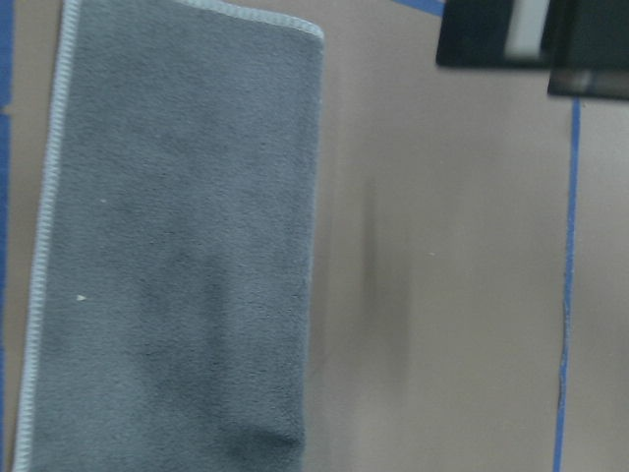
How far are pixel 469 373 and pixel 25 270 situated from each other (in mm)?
285

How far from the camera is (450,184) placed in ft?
1.03

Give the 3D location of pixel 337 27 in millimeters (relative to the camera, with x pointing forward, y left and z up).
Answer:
(269, -14, 124)

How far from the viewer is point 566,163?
0.37 metres

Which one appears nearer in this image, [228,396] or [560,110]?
[228,396]

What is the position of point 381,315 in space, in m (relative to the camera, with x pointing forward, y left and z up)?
(0.292, -0.043, -0.049)

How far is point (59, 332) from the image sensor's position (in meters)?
0.20

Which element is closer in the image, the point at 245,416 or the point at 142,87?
the point at 142,87

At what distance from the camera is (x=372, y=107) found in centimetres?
28.3

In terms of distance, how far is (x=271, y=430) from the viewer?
23.9 centimetres

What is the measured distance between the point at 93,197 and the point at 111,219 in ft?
0.04

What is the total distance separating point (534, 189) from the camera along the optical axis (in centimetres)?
35.6

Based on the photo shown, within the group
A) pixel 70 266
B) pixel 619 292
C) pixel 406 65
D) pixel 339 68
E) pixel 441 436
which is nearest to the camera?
pixel 70 266

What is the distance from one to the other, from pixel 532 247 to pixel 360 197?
165 millimetres

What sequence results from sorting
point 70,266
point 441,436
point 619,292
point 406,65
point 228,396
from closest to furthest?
point 70,266, point 228,396, point 406,65, point 441,436, point 619,292

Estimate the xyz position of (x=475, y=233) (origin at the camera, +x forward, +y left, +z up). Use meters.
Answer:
(0.328, -0.116, 0.003)

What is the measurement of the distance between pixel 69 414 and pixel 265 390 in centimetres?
9.2

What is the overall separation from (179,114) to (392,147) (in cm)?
13.4

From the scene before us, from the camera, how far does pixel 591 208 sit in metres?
0.39

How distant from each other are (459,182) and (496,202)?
0.04 meters

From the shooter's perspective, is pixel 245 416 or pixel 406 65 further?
pixel 406 65

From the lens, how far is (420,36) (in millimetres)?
298

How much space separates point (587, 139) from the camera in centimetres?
38.2
